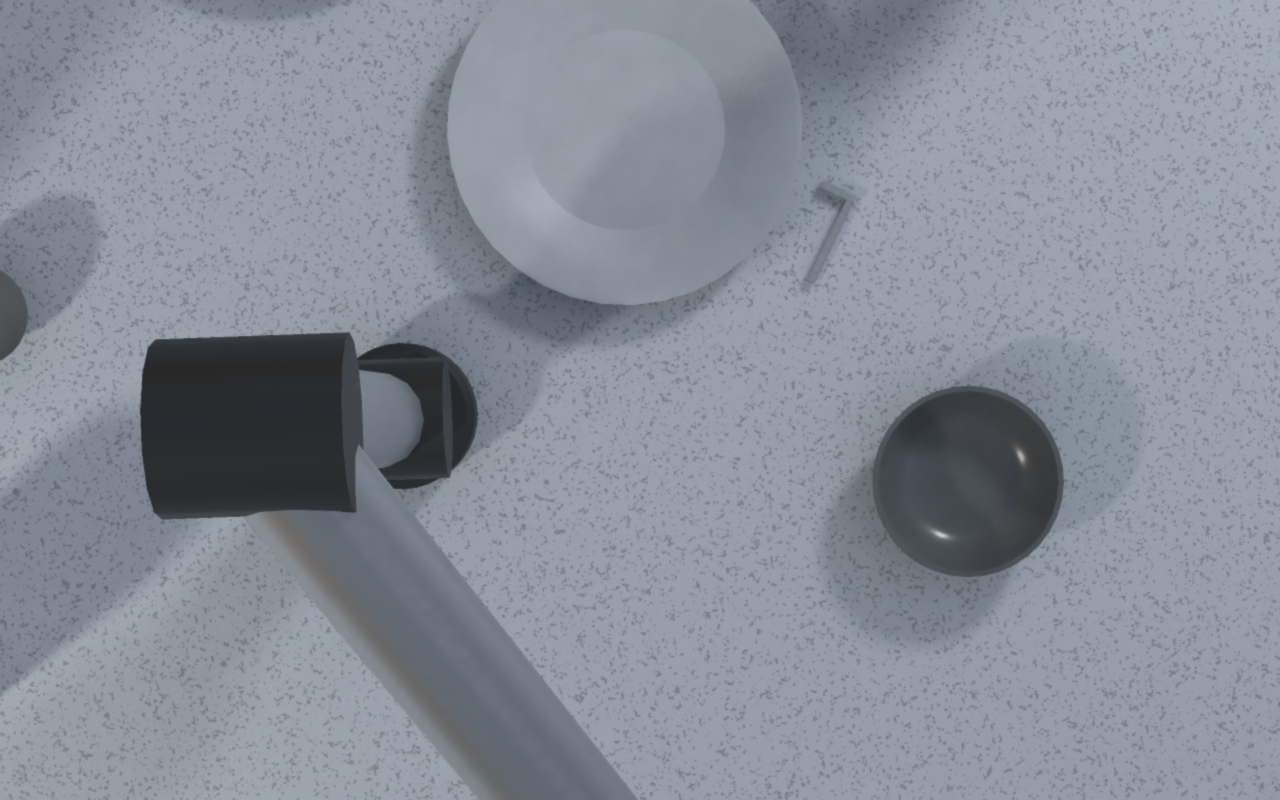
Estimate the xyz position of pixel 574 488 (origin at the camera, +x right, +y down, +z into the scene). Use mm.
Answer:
(-37, 50, 1390)

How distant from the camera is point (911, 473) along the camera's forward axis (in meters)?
1.386

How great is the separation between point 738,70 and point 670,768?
0.393 meters

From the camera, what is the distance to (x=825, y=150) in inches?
54.64

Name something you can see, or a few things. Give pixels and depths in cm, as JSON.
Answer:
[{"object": "plate", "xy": [624, 141], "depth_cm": 138.4}]

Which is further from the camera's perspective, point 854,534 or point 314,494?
point 854,534

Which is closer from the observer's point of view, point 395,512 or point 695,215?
point 395,512

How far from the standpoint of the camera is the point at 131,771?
139.2 cm

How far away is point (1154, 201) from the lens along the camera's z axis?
1388mm

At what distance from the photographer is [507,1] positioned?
4.485ft

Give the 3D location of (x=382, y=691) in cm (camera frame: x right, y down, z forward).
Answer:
(-14.5, 16.4, 139.2)

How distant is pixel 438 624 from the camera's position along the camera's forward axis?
0.871 meters

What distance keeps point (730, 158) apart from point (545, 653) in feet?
0.973

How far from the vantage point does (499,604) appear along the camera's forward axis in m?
1.391

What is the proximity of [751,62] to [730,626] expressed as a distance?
31.6 cm

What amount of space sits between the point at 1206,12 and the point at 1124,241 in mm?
136

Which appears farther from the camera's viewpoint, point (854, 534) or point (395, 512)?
point (854, 534)

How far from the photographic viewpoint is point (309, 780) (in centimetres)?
139.2
